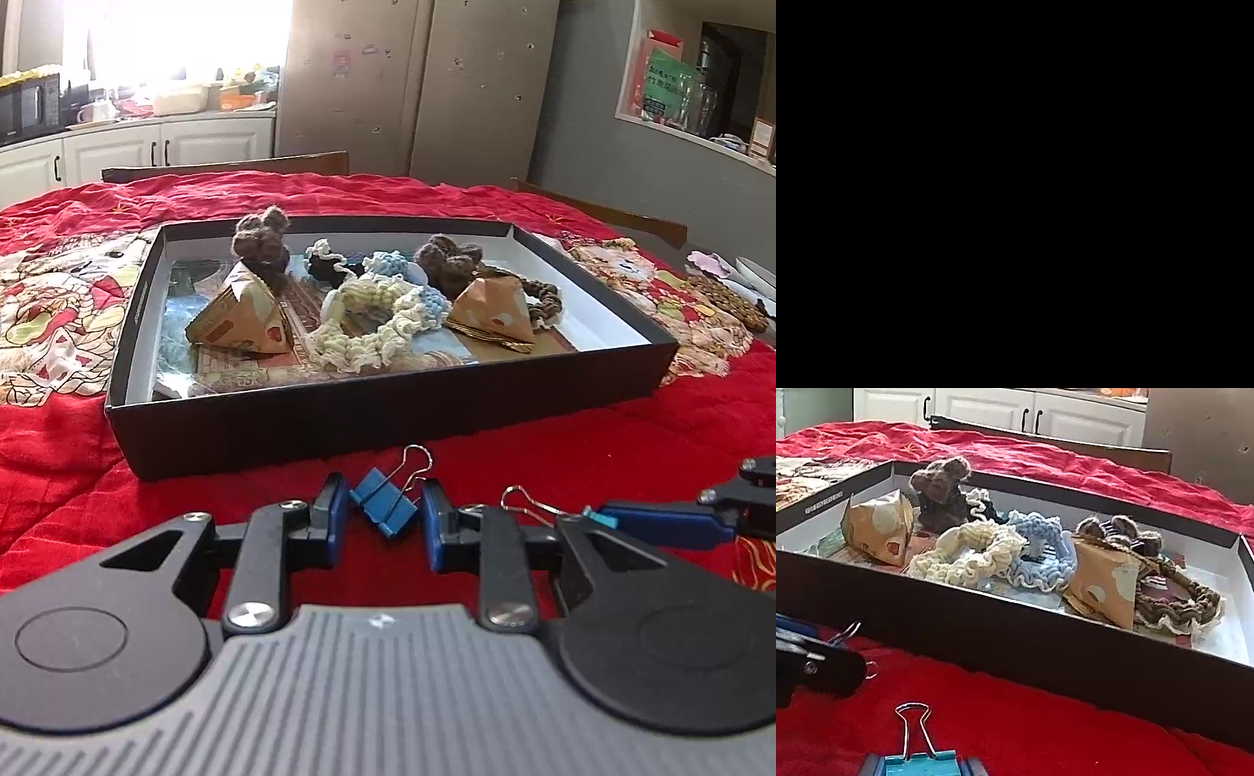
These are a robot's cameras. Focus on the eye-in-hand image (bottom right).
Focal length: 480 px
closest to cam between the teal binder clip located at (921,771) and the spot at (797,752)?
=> teal binder clip located at (921,771)
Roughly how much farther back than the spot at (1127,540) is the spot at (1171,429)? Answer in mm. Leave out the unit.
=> 1040
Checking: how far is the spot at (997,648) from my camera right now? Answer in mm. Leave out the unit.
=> 223
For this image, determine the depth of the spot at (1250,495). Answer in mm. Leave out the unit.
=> 1325
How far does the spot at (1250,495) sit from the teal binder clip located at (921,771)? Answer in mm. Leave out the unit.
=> 1449
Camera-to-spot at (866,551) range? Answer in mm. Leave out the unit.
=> 308
